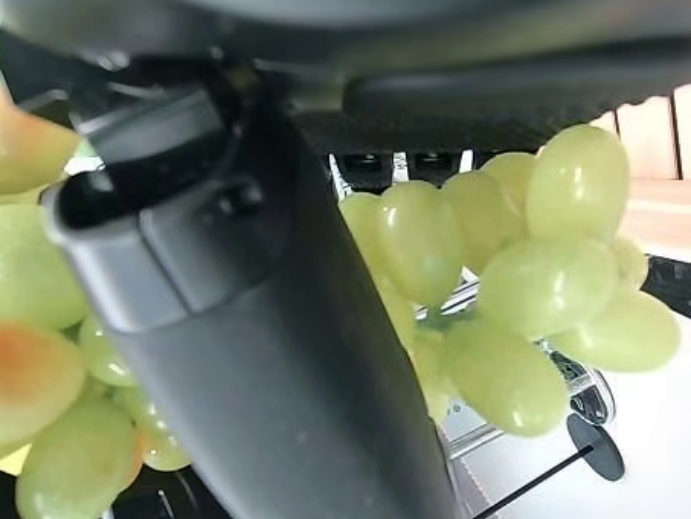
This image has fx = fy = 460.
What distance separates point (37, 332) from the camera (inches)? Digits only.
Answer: 4
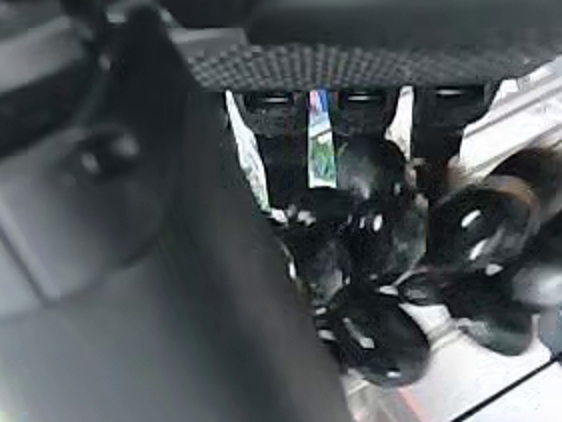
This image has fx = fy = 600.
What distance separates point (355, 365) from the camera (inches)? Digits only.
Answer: 5
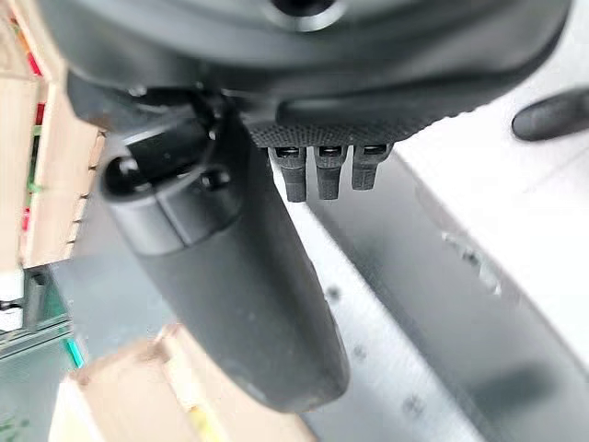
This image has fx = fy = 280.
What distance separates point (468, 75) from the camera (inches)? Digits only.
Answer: 2
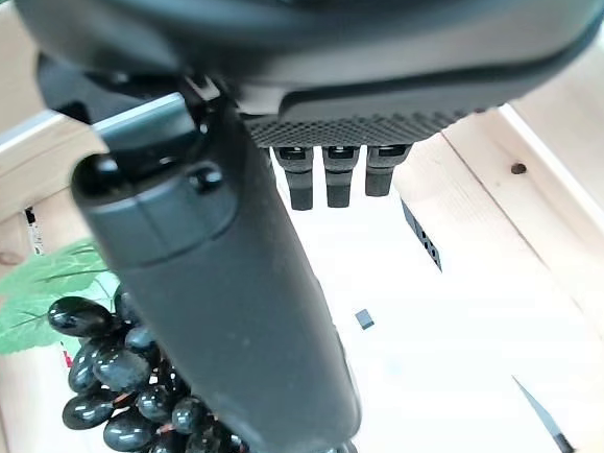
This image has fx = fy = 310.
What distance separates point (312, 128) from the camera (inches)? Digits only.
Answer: 3
